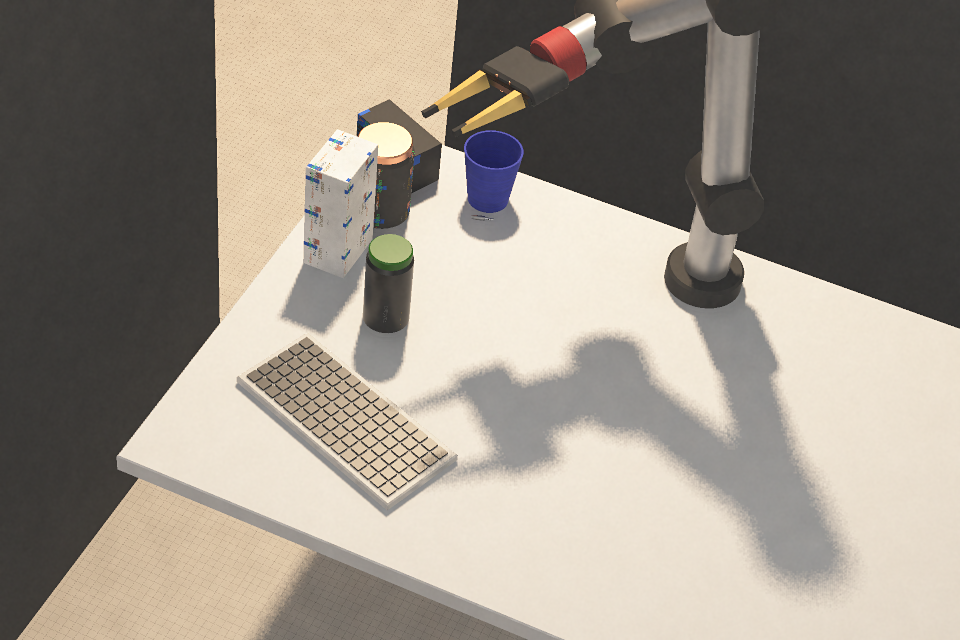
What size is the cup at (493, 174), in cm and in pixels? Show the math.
Actual span ≈ 12.3 cm
Opposite edges: (493, 131), (493, 212)
Span in pixels = 212 − 131 = 81 px
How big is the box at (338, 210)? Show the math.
Actual span ≈ 21.1 cm
Opposite edges: (334, 274), (343, 132)
Span in pixels = √((343 − 334)² + (274 − 132)²) = 142 px
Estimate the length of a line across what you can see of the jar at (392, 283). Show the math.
Actual span ≈ 6.4 cm
Opposite edges: (365, 282), (411, 284)
Span in pixels = √((411 − 365)² + (284 − 282)²) = 46 px
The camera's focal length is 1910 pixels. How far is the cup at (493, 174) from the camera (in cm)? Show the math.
Depth = focal length × actual span / span in pixels = 1910 × 12.3 / 81 = 290.0 cm
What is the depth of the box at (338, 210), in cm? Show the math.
Depth = focal length × actual span / span in pixels = 1910 × 21.1 / 142 = 283.8 cm
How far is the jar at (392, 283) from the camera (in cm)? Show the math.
Depth = focal length × actual span / span in pixels = 1910 × 6.4 / 46 = 265.7 cm
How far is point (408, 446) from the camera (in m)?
2.563
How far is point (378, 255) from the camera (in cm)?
263.5
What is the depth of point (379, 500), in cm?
250.4
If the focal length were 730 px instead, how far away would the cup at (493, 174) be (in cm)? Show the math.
Depth = focal length × actual span / span in pixels = 730 × 12.3 / 81 = 110.9 cm
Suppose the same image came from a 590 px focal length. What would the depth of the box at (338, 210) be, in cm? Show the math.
Depth = focal length × actual span / span in pixels = 590 × 21.1 / 142 = 87.7 cm
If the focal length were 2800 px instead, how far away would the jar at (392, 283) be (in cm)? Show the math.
Depth = focal length × actual span / span in pixels = 2800 × 6.4 / 46 = 389.6 cm
